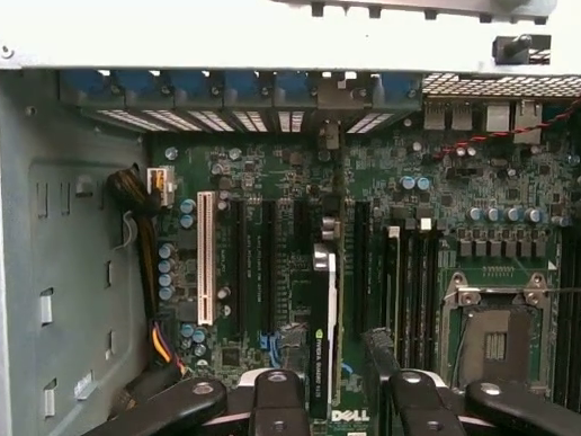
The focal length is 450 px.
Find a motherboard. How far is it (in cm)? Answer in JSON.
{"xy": [328, 249], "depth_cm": 24.1}
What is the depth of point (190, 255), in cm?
29.6
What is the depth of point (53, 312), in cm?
18.1
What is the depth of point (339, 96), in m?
0.183
